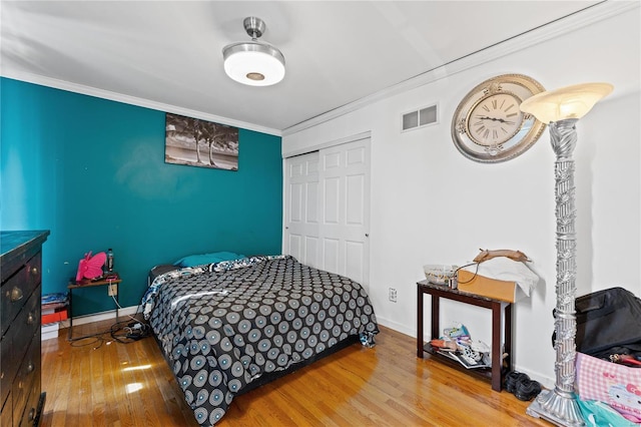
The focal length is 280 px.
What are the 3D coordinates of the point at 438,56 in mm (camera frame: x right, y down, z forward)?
(970, -1292, 2314)

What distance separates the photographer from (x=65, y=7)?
176 centimetres

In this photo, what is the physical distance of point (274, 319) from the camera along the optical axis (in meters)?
2.02

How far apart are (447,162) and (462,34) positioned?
0.97 meters

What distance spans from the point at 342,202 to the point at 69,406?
9.50 feet

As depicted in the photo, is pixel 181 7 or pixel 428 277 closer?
pixel 181 7

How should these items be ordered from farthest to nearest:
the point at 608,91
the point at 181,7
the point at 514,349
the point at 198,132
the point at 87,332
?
the point at 198,132 > the point at 87,332 > the point at 514,349 > the point at 181,7 > the point at 608,91

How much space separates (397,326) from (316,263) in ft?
4.71

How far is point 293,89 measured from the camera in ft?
9.63

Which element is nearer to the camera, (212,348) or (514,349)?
(212,348)

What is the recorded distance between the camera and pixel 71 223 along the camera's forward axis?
285 centimetres

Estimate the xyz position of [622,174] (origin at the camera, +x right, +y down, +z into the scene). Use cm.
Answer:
(185, -24, 172)

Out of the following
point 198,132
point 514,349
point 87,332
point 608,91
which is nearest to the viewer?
point 608,91

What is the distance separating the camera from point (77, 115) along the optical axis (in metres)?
2.89

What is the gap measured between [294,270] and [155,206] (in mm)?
1843

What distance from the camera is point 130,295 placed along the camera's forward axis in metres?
3.19

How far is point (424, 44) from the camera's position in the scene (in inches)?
84.7

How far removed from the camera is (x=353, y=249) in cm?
343

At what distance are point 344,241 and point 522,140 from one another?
82.0 inches

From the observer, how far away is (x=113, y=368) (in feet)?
7.04

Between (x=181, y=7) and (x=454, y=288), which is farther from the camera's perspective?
(x=454, y=288)

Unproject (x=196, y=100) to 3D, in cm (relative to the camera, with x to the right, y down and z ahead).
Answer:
(-142, -129, 322)

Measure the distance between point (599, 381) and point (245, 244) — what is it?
369 centimetres
